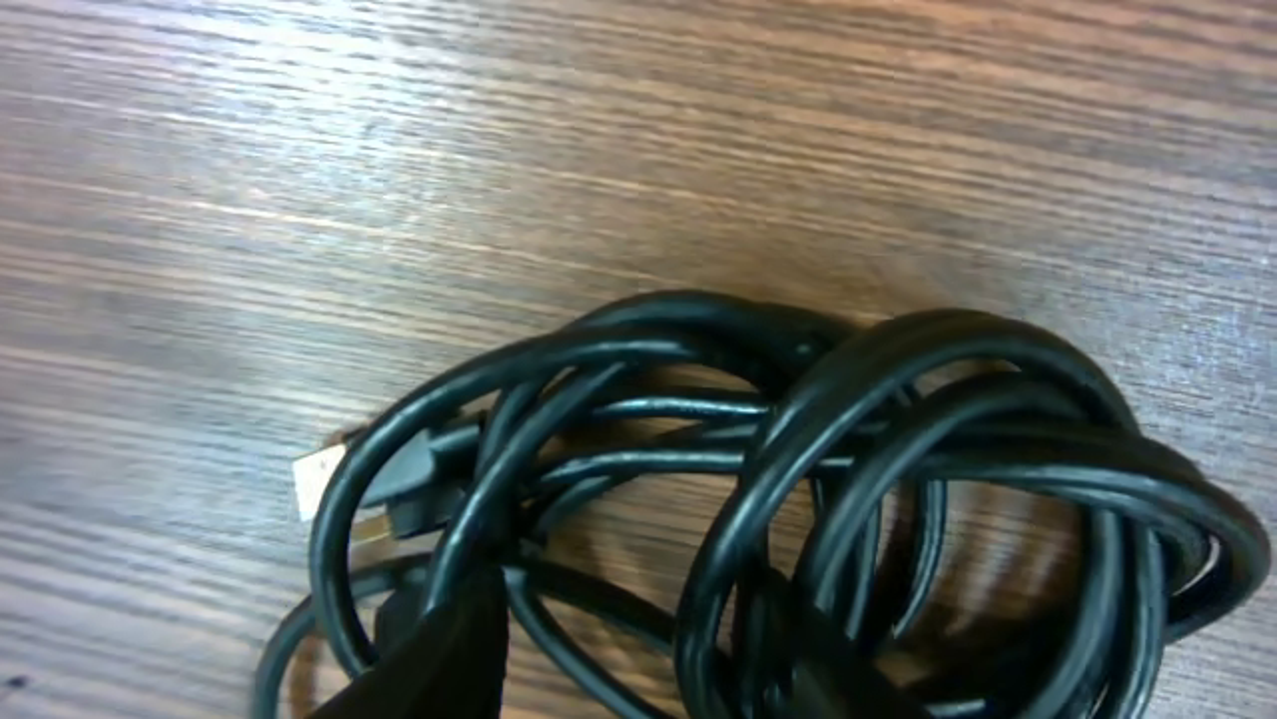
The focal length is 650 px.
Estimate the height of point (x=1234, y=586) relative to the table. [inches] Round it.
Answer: 1
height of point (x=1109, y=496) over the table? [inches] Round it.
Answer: 1
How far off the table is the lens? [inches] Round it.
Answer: 5
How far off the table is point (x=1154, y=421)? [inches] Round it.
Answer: 0
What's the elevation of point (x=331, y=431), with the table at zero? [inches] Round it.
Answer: 0
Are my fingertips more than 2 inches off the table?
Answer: Nope.
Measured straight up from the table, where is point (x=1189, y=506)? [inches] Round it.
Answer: 1
